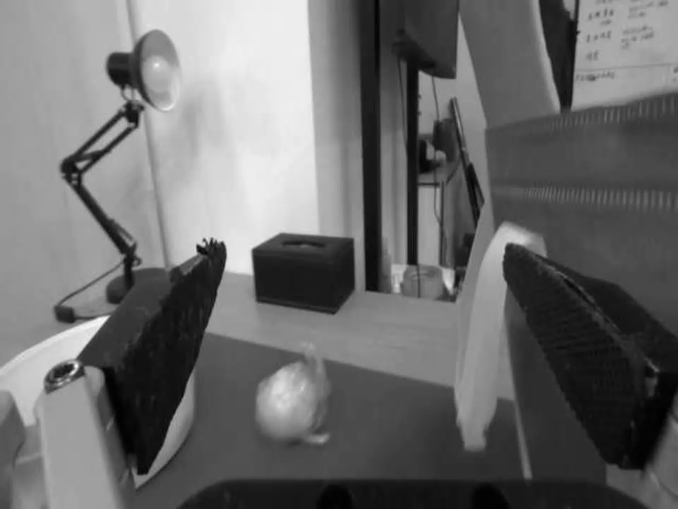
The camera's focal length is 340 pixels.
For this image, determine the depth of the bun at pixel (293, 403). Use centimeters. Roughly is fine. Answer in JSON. {"estimate_cm": 41}
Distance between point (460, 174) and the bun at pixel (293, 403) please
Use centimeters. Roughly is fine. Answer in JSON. {"estimate_cm": 235}
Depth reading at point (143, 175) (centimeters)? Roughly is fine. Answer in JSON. {"estimate_cm": 96}
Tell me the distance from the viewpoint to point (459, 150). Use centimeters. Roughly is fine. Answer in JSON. {"estimate_cm": 251}
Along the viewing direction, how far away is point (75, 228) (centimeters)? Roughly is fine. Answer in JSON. {"estimate_cm": 112}
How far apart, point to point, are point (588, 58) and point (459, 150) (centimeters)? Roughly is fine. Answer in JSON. {"estimate_cm": 85}
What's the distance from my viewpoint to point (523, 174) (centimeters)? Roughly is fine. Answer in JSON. {"estimate_cm": 16}
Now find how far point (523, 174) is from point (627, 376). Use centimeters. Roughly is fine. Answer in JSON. {"estimate_cm": 10}
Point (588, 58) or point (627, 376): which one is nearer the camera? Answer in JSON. {"estimate": "point (627, 376)"}
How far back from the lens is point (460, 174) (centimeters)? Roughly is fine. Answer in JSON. {"estimate_cm": 249}
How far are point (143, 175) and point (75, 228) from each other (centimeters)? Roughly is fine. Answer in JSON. {"estimate_cm": 36}
